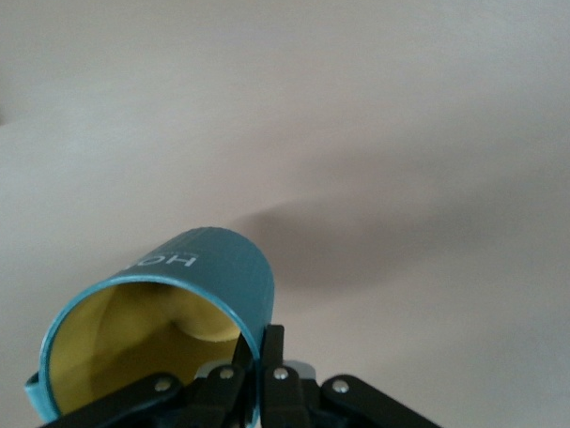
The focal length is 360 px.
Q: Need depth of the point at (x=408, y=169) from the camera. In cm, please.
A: 30.0cm
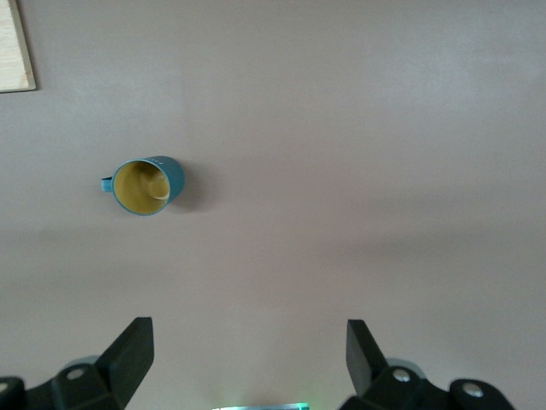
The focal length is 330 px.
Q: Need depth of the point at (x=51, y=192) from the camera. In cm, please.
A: 56.0cm
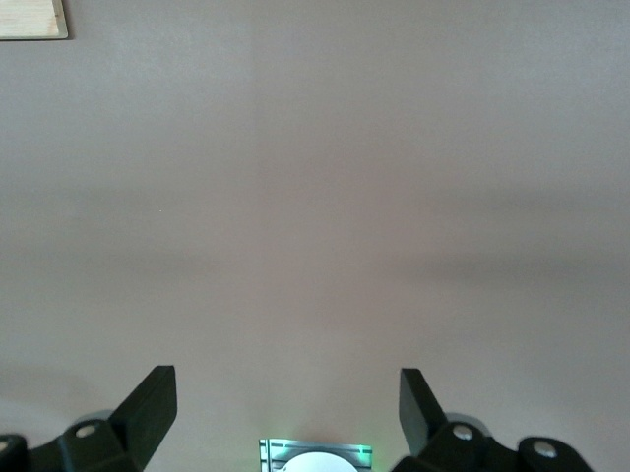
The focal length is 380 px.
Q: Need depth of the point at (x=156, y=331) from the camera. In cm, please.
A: 60.7cm
